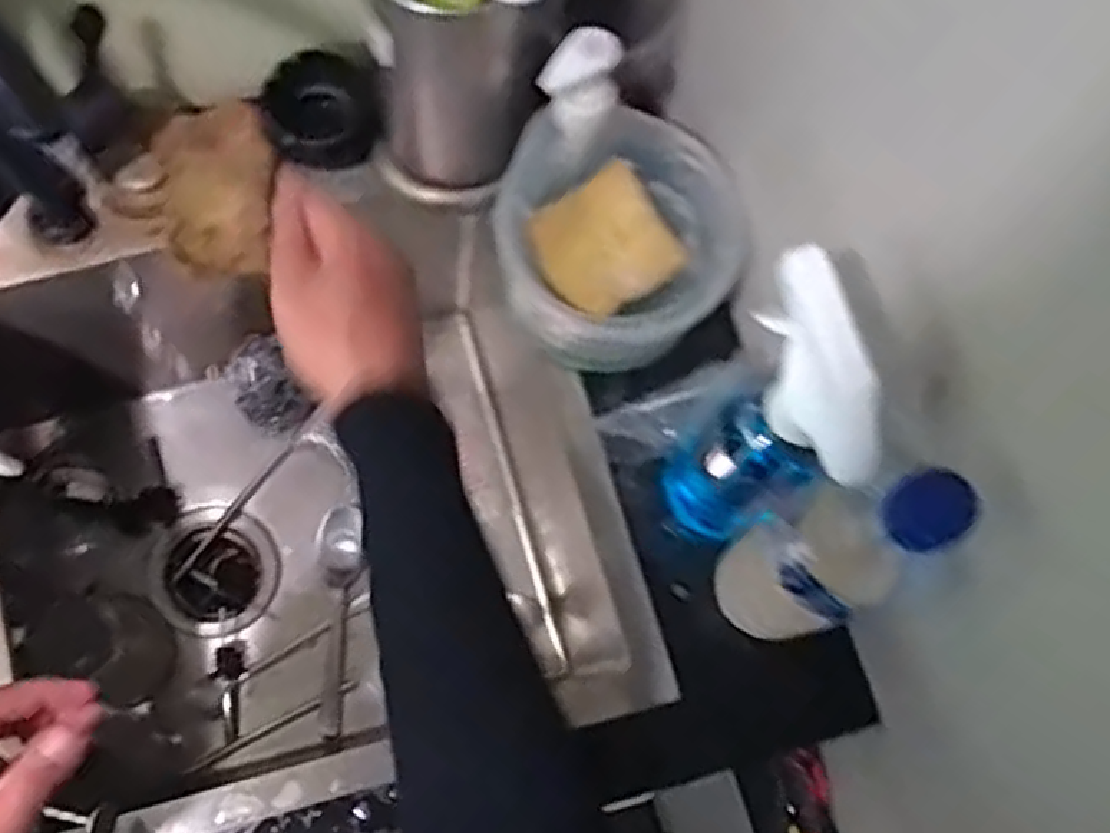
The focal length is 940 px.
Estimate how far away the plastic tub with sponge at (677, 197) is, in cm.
57.2
